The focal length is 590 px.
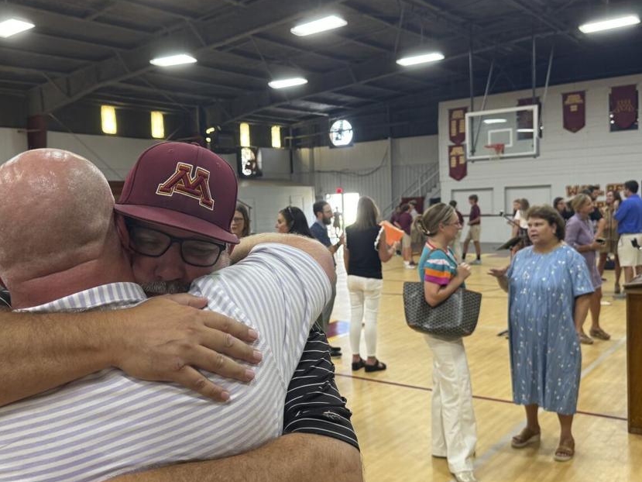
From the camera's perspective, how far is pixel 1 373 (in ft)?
2.62

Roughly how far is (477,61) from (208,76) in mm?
7917

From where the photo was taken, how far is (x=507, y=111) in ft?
46.3

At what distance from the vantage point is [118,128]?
18.9m

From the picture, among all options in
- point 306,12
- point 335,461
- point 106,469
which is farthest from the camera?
point 306,12

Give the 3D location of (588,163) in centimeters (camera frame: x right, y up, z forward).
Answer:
(766, 222, 1739)

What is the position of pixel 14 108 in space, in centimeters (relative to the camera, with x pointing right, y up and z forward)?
(-858, 369, 1607)

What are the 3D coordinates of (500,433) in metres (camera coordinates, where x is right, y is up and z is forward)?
(1.29, -1.38, 4.32)

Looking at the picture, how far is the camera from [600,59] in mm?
17173

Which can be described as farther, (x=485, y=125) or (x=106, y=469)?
(x=485, y=125)

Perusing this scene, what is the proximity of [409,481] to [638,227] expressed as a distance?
655 centimetres

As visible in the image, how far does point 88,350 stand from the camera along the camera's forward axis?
2.70 feet

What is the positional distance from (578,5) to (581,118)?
15.1ft

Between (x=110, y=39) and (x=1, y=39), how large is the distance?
7.21 ft

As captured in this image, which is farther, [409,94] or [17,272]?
[409,94]

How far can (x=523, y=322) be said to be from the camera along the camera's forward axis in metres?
3.92

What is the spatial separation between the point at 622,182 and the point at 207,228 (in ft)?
59.3

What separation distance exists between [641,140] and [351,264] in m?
13.9

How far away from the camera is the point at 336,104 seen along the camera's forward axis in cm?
2262

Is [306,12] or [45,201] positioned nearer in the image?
[45,201]

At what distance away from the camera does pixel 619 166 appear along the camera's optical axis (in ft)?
55.5

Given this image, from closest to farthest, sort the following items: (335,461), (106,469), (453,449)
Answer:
(106,469)
(335,461)
(453,449)

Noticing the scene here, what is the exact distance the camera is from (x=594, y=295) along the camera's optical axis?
6807 mm
